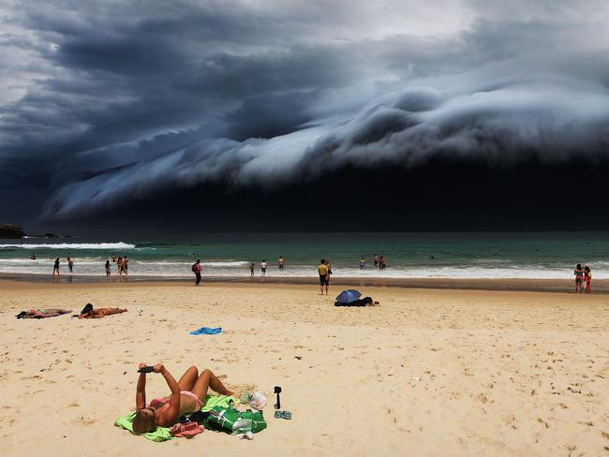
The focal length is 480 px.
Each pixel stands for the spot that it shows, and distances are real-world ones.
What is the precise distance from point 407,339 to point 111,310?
1043 centimetres

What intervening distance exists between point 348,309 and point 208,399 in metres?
12.4

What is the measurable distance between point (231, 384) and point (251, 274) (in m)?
35.2

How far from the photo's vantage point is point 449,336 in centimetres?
1302

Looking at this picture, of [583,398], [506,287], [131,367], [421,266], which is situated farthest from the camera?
[421,266]

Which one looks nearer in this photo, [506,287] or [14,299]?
[14,299]

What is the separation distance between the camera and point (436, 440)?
678cm

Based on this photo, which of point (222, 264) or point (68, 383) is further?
point (222, 264)

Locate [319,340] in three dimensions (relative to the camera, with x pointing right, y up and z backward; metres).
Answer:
(0.41, -2.95, -12.61)

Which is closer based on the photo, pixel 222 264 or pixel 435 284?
pixel 435 284

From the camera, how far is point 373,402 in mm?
8141

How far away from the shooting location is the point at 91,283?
123ft

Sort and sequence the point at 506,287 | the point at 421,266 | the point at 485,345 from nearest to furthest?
the point at 485,345, the point at 506,287, the point at 421,266

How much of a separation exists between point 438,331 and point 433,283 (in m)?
22.8

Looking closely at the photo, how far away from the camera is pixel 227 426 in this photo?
23.0 feet

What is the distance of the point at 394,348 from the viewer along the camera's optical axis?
1158 cm

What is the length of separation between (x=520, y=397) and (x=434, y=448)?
258cm

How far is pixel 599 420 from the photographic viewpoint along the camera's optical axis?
729 centimetres

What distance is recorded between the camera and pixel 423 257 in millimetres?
68688

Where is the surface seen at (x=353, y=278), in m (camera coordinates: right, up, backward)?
(4.22, -4.30, -41.03)

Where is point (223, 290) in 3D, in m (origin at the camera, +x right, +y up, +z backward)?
(-4.98, -3.83, -29.39)

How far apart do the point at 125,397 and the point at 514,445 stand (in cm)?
627

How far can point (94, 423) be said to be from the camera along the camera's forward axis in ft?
23.7
